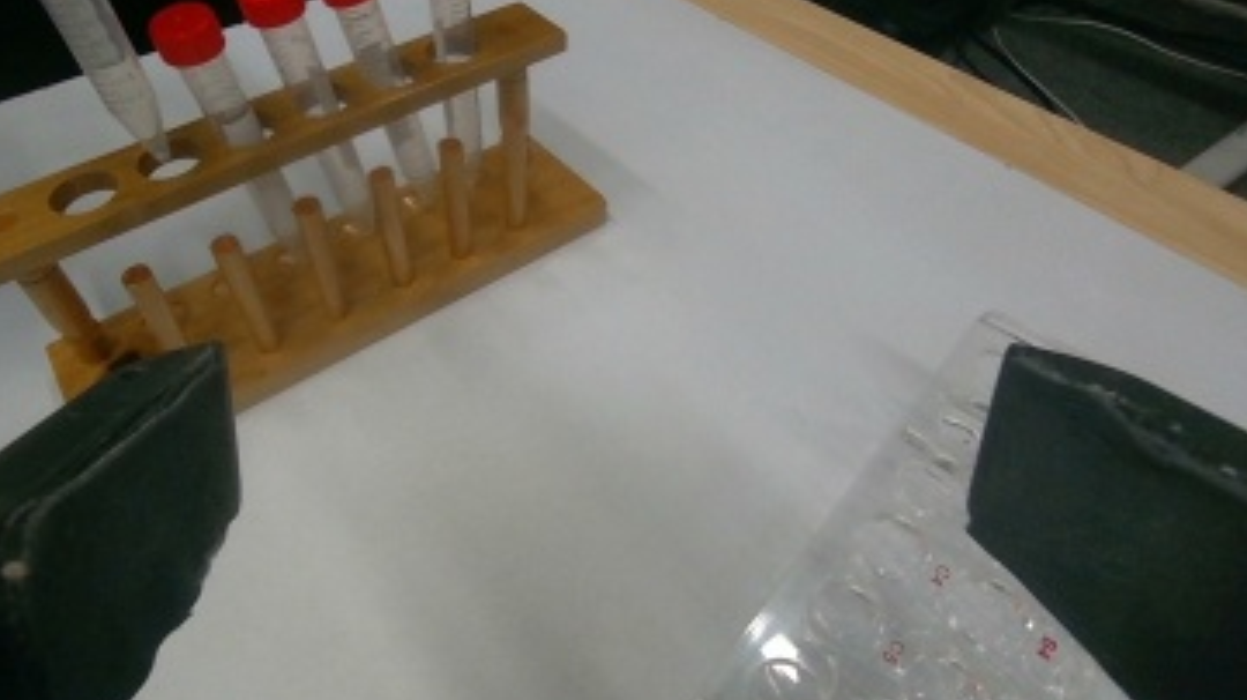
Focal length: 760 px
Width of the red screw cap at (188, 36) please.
2.0 cm.
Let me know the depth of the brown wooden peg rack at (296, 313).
31.1 cm.
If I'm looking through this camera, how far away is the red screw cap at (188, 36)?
23.3 cm.
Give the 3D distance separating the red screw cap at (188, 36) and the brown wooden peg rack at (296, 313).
11.6 cm.
